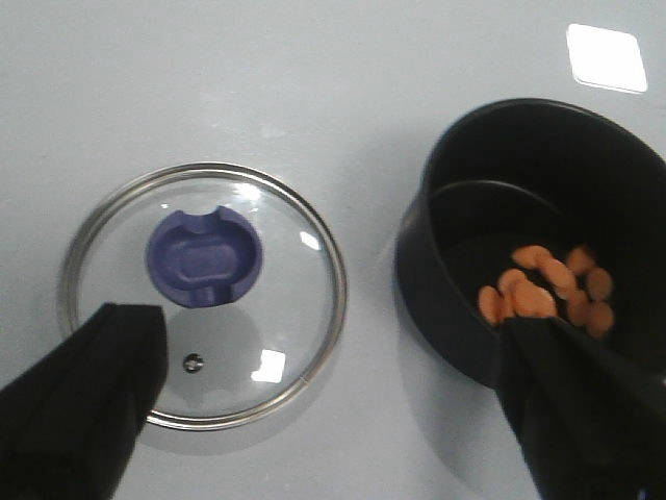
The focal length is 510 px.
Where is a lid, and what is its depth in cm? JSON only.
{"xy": [211, 242], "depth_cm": 29.1}
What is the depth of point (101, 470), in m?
0.076
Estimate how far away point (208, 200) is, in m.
0.355
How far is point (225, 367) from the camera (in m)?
0.311
